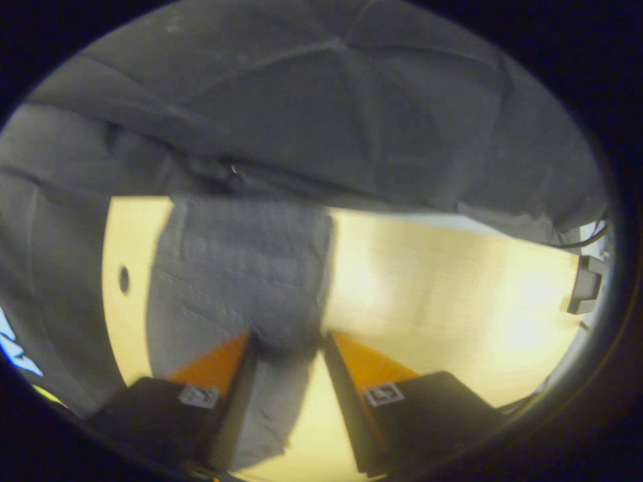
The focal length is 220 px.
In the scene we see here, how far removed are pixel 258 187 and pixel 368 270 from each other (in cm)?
79.4

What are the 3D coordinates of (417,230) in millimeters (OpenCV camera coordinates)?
(61, -8, 127)

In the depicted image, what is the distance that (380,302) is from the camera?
126 millimetres

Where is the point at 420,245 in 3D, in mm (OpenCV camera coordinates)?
(63, 3, 126)

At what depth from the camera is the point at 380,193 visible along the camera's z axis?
66.0 cm

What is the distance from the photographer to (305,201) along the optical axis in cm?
82.5

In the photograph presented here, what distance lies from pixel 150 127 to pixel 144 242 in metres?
0.329

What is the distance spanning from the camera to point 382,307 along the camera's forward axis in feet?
0.410

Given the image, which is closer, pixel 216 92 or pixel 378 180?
pixel 216 92

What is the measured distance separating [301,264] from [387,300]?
6.0 cm

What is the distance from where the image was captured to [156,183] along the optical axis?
0.469 meters

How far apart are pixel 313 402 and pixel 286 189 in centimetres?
77.1

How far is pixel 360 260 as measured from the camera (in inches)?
5.24

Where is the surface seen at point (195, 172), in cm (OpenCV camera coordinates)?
(-43.6, -28.2, 62.8)

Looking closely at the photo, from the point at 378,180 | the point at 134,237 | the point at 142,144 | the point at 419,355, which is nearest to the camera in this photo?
the point at 419,355

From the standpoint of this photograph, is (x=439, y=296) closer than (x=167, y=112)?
Yes

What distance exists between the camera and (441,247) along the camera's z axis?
0.403 feet

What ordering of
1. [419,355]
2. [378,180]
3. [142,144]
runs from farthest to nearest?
[378,180], [142,144], [419,355]

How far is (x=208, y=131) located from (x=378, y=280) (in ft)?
1.547

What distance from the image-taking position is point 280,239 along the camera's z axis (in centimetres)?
13.8

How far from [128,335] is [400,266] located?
1.376 feet

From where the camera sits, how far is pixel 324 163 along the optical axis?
524 mm

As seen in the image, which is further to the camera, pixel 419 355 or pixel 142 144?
pixel 142 144
